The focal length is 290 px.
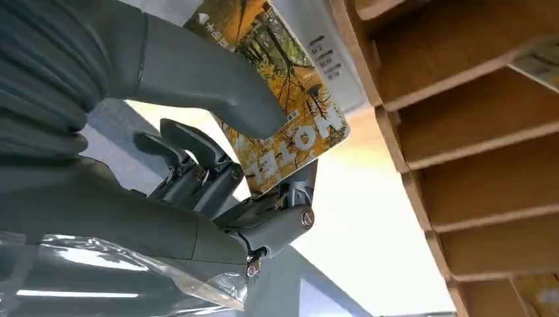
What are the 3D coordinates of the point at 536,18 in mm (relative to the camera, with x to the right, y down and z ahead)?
(70, -38, 77)

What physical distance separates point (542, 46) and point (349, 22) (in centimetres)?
4.9

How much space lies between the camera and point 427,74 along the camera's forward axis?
0.089 metres

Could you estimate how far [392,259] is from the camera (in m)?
0.344

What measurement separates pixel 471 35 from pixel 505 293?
0.106 meters

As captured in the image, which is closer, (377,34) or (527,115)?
(527,115)

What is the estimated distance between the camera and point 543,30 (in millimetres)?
73

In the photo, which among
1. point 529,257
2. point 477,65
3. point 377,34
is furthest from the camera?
point 377,34

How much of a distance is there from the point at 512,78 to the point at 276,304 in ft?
3.371

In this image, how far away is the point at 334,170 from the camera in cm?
23.8

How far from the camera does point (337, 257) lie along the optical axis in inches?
13.97

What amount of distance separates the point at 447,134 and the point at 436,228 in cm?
3.5

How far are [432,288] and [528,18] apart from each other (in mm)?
415

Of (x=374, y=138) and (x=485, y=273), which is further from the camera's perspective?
(x=374, y=138)

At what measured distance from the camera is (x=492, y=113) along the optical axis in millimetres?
90

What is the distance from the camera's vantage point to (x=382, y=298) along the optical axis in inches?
17.65

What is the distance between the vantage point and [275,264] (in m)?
1.055

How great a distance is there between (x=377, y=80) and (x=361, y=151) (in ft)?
0.423

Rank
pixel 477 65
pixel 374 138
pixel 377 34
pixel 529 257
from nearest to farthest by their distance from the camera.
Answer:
1. pixel 477 65
2. pixel 529 257
3. pixel 377 34
4. pixel 374 138

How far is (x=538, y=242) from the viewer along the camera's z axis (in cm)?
10.1

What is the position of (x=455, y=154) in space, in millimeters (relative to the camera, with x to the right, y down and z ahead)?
(55, -2, 89)

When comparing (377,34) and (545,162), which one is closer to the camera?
(545,162)

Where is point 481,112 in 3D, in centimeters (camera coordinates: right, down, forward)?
(6.6, -1.6, 9.3)
